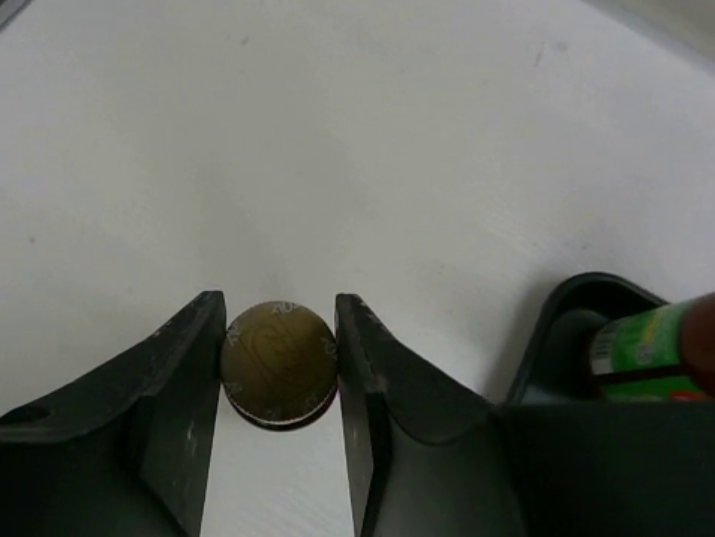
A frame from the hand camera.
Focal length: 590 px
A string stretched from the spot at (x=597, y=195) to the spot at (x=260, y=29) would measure 24 cm.
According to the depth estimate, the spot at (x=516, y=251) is 36 cm from the camera.
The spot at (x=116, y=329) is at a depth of 30 cm.
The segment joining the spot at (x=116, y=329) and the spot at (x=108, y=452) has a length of 26 cm.
